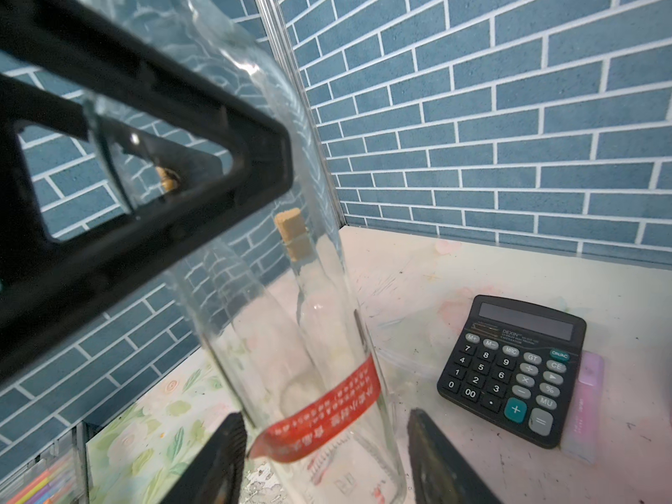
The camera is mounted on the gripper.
From the lens, the spot at (49, 404) is about 18.2 inches away.
By my estimate, the spot at (552, 285) is 17.7 inches from the camera.
Of the spot at (393, 220) and the spot at (390, 263), the one in front from the camera's view is the spot at (390, 263).
Between the spot at (469, 389) and the spot at (164, 337), the one lying at greater depth is the spot at (164, 337).
The spot at (488, 425) is at a depth of 12.6 inches.
The distance from the spot at (552, 285) to the spot at (49, 404) is 33.8 inches.
